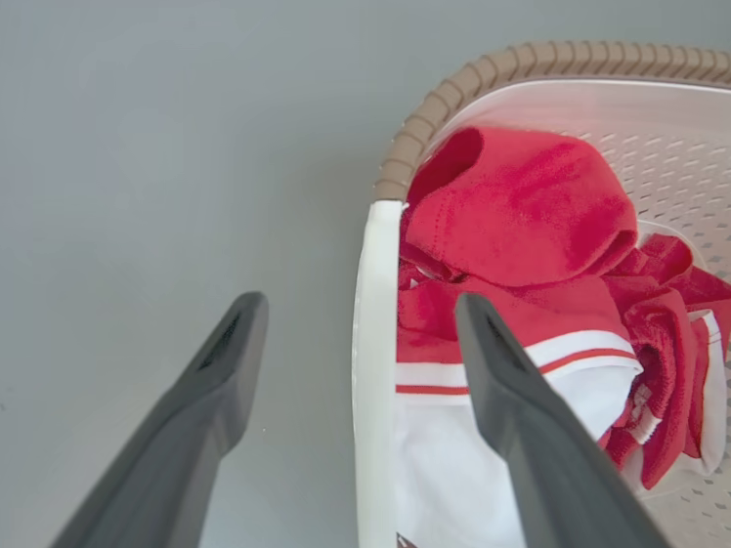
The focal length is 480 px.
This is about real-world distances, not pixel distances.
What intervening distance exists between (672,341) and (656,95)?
4.62 inches

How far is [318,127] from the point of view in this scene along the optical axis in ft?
0.873

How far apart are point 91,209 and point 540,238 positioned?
21.2cm

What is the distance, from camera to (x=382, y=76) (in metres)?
0.276

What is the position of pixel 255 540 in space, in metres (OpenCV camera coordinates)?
(-0.058, 0.140, 0.245)

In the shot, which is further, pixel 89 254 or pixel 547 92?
pixel 89 254

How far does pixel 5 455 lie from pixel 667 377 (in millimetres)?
316

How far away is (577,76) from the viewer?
0.508 ft

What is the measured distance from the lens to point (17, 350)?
0.220 m

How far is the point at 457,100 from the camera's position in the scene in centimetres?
13.7

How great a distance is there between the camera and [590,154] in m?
0.196

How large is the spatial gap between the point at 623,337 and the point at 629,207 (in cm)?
5.8

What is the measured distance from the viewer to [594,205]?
0.184 m

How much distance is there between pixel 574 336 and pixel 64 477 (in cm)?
23.9

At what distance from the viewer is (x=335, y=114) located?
0.269 metres

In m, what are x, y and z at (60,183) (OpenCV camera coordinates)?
(-0.153, -0.046, 0.232)

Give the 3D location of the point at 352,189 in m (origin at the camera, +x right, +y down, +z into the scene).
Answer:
(-0.008, -0.048, 0.267)

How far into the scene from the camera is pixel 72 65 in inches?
9.36

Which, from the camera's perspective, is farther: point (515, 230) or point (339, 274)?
point (339, 274)
